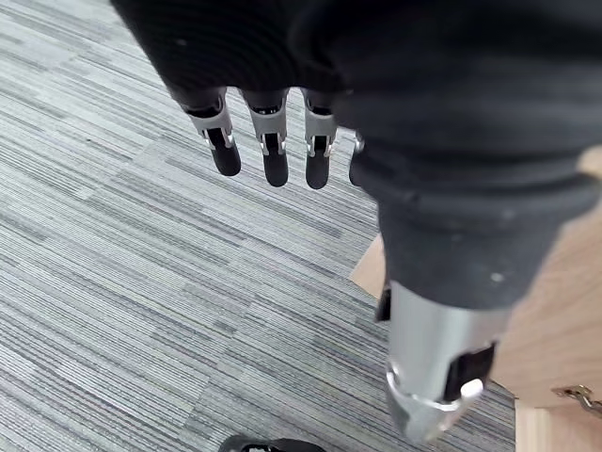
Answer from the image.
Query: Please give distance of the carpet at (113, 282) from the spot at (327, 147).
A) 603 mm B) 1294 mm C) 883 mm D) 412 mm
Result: A
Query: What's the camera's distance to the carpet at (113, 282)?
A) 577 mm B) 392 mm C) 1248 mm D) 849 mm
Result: A
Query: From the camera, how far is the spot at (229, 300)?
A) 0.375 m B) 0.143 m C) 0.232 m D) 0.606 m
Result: D
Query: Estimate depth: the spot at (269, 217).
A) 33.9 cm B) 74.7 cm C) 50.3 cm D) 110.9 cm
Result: B
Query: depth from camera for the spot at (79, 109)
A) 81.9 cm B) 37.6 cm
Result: A
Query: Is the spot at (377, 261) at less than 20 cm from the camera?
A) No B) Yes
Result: A
